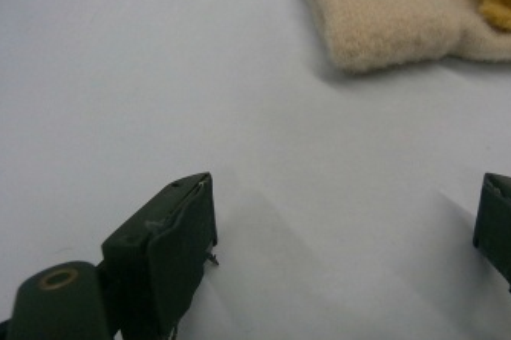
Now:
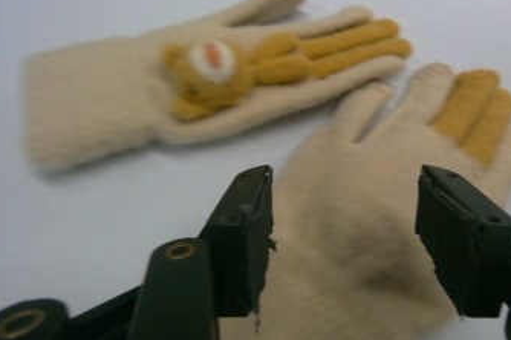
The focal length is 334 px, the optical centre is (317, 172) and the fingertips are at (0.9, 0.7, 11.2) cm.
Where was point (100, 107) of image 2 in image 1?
[412, 3]
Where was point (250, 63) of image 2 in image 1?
out of view
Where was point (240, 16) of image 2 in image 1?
out of view
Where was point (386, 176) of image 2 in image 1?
out of view
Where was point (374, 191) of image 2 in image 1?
out of view
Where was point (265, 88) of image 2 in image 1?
out of view
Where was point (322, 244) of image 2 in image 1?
out of view
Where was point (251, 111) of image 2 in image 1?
out of view
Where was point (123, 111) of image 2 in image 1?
[437, 9]
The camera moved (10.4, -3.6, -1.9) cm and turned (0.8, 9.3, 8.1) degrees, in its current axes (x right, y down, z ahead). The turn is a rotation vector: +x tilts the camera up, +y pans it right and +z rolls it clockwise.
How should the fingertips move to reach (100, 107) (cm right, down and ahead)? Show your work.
In image 1: (412, 3)
Lens distortion: small
Corrected for the turn = (412, 3) rotated by (-0.8, -9.3, -8.1) degrees = (332, 6)
Shift in x = 332 - 100 = 232 px
Pixels from centre = 332 - 317 = 15 px
Depth = (focal length · move right - pixels from centre · move ahead) / shift = (334 · 10.4 - 15 · (-1.9)) / 232 = (3473.6 - (-28.5)) / 232 = 3502.1 / 232 = 15.1 cm
Right of the camera = (x - centre x) · depth / focal length = (100 - 317) · 15.1 / 334 = -9.8 cm
Down from the camera = (y - centre y) · depth / focal length = (107 - 172) · 15.1 / 334 = -2.9 cm
Offset = (right, down, depth) - fingertips = (-9.8, -2.9, 15.1) - (0.9, 0.7, 11.2) = (-10.7, -3.6, 3.9) cm
If I closed now, would that point be between the fingertips? no
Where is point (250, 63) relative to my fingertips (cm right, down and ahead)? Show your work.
In image 1: out of view, so can't triangulate
Depth ≈ 16.7 cm
Right of the camera = (x - centre x) · depth / focal length = (250 - 317) · 16.7 / 334 = -3.3 cm
Down from the camera = (y - centre y) · depth / focal length = (63 - 172) · 16.7 / 334 = -5.5 cm
Offset = (right, down, depth) - fingertips = (-3.3, -5.5, 16.7) - (0.9, 0.7, 11.2) = (-4.2, -6.2, 5.5) cm
If I closed now, would that point be between the fingertips? no
